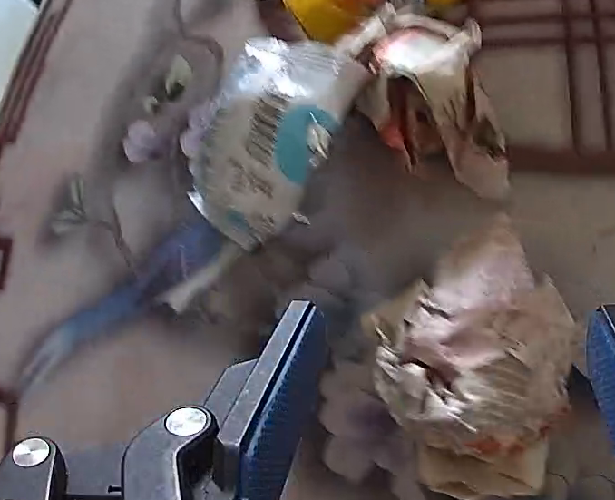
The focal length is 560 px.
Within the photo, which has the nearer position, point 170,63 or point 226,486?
point 226,486

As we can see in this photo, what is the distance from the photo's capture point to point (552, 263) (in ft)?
0.67

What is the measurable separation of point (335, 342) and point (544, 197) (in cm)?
10.6

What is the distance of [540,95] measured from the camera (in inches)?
8.80

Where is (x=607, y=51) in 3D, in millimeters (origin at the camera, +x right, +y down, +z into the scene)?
(133, -89, 214)

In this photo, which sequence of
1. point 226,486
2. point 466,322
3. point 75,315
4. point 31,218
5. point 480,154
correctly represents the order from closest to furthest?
point 226,486 → point 466,322 → point 480,154 → point 75,315 → point 31,218

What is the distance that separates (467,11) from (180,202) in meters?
0.18

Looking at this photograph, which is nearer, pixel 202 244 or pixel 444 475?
pixel 444 475

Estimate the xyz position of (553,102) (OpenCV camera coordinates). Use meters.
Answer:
(0.106, -0.063, 0.220)

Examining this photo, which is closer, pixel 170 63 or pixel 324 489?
pixel 324 489

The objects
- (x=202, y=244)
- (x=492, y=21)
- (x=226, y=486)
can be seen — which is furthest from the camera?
(x=202, y=244)

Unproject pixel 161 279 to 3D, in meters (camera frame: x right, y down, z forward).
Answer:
(-0.076, 0.016, 0.283)

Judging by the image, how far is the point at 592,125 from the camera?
0.688ft

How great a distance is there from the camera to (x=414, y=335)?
164 millimetres

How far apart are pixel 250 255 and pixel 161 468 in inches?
7.44

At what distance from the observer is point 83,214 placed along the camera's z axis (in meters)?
0.32

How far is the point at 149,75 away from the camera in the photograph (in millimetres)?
333

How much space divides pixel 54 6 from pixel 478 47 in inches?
14.74

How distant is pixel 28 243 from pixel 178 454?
31.2 centimetres

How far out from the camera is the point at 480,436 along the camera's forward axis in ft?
0.48

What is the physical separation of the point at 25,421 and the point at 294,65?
0.26 m

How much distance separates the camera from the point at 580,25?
0.22 metres

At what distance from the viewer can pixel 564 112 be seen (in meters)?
0.22
